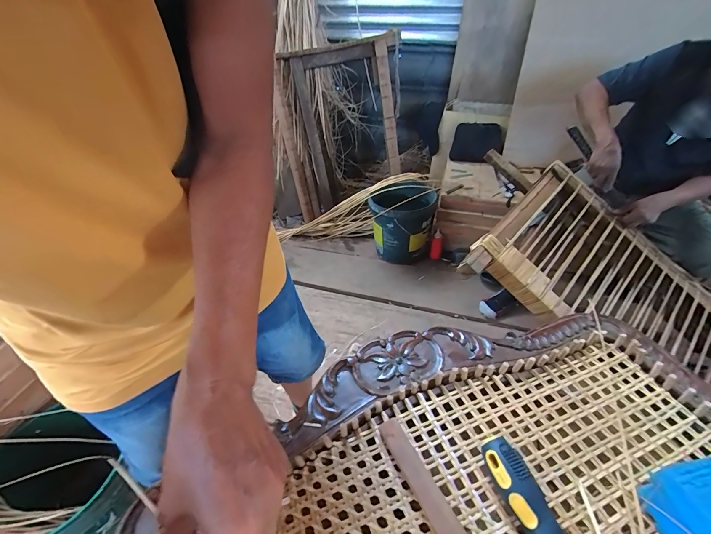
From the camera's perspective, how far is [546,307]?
3.116 feet

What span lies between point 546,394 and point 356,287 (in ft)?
4.11

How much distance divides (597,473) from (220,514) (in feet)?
0.93

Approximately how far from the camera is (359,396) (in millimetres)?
322

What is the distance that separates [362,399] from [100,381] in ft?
1.17

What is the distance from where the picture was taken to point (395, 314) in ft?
4.64

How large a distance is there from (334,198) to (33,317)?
5.029 ft

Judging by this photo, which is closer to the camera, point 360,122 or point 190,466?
point 190,466

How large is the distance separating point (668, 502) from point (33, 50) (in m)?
0.46

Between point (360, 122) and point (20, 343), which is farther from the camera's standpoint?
point (360, 122)

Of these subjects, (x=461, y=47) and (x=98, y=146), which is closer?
(x=98, y=146)

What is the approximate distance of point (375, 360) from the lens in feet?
1.16

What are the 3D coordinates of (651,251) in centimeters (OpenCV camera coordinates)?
(96.4, -5.1, 104.8)

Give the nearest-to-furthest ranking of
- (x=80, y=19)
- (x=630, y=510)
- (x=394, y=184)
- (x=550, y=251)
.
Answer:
(x=80, y=19) < (x=630, y=510) < (x=550, y=251) < (x=394, y=184)

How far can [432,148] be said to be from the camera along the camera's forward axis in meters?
1.71

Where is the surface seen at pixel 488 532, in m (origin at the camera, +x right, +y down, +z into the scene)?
(0.097, 0.194, 0.235)

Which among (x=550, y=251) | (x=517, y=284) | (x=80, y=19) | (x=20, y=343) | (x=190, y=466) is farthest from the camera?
(x=550, y=251)

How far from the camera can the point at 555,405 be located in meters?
0.30

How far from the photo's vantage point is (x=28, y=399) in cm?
75.4

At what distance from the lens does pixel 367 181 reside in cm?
208.1

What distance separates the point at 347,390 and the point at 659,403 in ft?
0.96

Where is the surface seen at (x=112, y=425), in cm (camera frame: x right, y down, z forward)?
(-36.0, 23.5, 47.7)

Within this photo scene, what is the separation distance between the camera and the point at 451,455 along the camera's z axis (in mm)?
275
